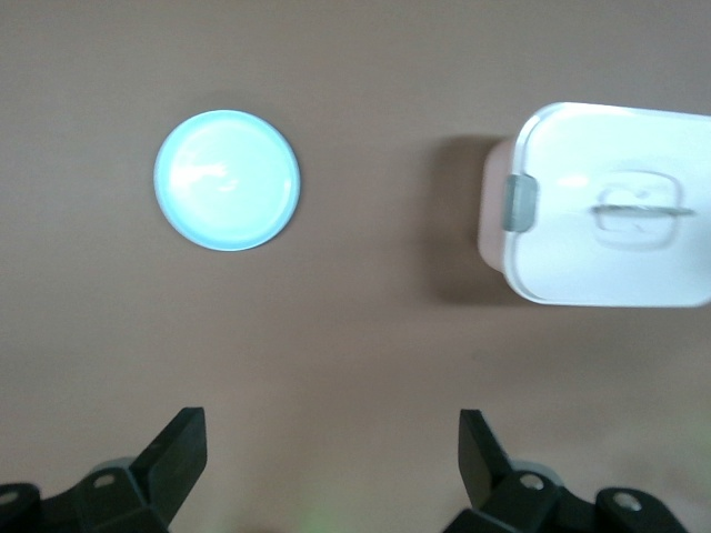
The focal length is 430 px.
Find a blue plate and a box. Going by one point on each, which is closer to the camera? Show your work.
Blue plate: pixel (228, 181), depth ~ 58.3 cm
Box: pixel (606, 204), depth ~ 51.5 cm
Depths: 51.5 < 58.3
Closer to the camera: box
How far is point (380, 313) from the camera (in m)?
0.657
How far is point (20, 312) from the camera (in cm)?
57.7
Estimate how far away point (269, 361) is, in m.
0.642
